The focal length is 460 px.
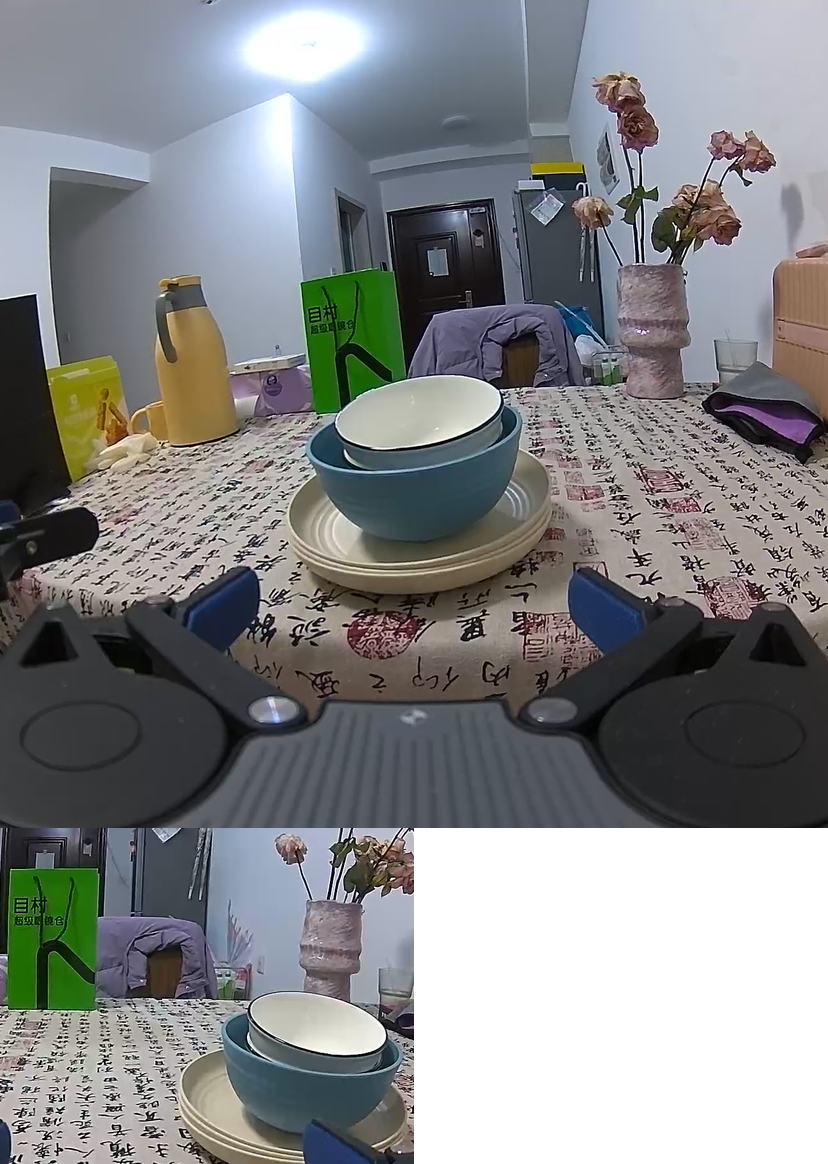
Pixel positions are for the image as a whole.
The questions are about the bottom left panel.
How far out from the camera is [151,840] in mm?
3389

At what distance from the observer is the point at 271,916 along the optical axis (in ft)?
7.486

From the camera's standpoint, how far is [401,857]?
84.1 cm

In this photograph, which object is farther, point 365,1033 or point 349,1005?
point 349,1005

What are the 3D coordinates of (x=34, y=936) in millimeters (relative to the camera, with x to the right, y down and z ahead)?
(-327, -116, 829)

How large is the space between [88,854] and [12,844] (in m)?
0.897

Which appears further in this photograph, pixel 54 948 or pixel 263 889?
pixel 263 889

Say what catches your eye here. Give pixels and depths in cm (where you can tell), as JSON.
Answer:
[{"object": "green bag", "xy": [53, 938], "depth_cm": 83.8}, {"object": "glass", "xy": [397, 985]}, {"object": "blue bowl", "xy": [308, 1085], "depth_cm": 29.9}]

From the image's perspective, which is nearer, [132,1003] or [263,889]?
[132,1003]

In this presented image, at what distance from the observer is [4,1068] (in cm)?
50.4

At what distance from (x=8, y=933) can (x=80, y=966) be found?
0.154m

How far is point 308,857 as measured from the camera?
1.865 meters

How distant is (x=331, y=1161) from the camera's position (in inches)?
4.80

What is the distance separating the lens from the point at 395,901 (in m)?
1.282

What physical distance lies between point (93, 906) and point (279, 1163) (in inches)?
26.87

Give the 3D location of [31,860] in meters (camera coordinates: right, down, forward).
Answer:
(-1.989, -1.578, 4.863)

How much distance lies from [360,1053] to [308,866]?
1.699 m

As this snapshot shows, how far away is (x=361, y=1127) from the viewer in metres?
0.354
